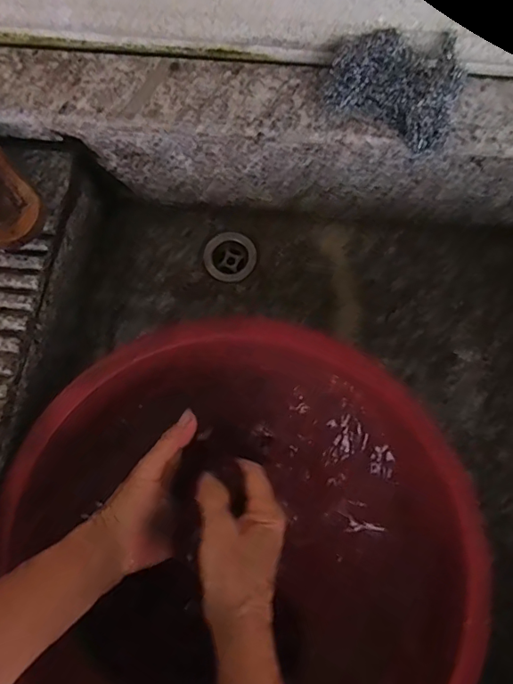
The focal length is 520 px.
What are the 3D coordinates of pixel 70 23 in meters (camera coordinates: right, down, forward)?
(-0.135, -0.231, 0.375)

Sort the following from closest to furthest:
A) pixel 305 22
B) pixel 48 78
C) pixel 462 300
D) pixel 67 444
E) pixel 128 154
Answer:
pixel 305 22 < pixel 48 78 < pixel 67 444 < pixel 128 154 < pixel 462 300

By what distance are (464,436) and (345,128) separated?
1.089 ft

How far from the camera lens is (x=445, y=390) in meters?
0.54

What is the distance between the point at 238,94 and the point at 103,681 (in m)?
0.48

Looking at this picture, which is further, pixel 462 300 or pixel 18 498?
pixel 462 300

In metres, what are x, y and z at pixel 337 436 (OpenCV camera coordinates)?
(0.075, 0.088, 0.481)

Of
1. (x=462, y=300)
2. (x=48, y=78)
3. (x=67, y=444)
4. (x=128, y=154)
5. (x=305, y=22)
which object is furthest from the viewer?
(x=462, y=300)

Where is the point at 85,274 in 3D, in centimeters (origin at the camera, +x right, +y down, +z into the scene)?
(-18.3, -7.2, 55.3)

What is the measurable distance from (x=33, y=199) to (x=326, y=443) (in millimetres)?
338

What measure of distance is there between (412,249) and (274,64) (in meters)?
0.27

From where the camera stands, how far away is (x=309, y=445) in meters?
0.49

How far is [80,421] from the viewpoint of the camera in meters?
0.44

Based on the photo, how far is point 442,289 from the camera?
571 mm

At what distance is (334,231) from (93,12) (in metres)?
0.32

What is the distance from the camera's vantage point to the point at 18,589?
1.085 ft

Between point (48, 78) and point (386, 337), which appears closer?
point (48, 78)

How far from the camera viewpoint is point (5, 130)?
49.5 centimetres

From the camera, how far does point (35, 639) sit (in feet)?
1.06

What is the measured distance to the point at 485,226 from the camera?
578mm

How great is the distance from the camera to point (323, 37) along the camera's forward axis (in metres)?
0.36

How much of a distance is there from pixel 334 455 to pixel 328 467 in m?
0.01

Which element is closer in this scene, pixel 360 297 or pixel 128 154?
pixel 128 154
